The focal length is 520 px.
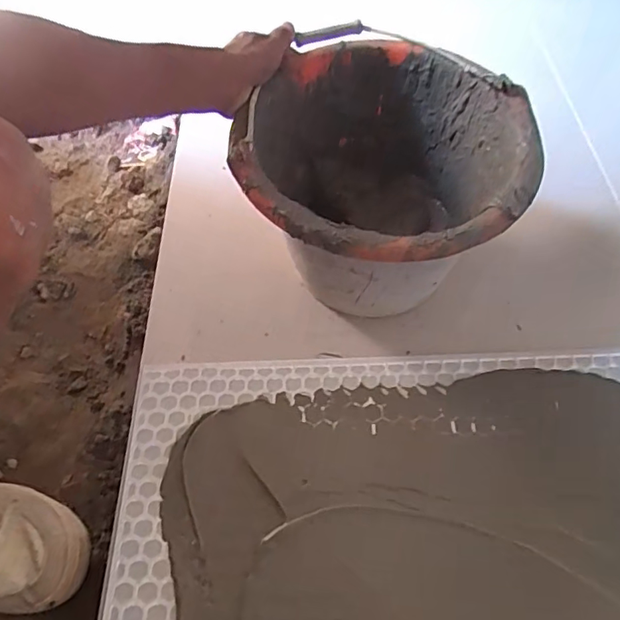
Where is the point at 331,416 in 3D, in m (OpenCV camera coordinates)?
(0.021, 0.105, 0.511)

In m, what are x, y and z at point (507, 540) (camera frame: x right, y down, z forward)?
(0.171, 0.199, 0.446)

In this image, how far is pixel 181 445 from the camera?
19.58 inches

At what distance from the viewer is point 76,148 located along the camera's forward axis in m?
0.808

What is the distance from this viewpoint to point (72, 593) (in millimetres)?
472

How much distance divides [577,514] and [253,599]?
0.952 ft

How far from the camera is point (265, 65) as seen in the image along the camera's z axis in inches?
18.17

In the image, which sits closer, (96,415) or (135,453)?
(135,453)

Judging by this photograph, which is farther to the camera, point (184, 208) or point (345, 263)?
point (184, 208)

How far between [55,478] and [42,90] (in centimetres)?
37.5

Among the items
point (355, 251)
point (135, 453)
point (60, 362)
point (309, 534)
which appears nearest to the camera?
point (355, 251)

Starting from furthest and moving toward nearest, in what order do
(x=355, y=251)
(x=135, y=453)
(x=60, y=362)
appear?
(x=60, y=362), (x=135, y=453), (x=355, y=251)

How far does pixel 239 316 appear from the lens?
22.72 inches

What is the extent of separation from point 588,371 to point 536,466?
0.401 ft

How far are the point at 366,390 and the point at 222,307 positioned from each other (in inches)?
7.35

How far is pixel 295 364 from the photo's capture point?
0.544 meters

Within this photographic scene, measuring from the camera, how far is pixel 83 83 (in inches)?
15.92

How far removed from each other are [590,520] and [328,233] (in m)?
0.341

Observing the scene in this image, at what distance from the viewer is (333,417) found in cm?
51.1

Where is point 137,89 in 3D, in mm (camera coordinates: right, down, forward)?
(-137, -175, 410)

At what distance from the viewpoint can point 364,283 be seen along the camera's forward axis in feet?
1.635

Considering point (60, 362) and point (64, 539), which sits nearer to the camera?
point (64, 539)

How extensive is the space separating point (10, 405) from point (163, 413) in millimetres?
199
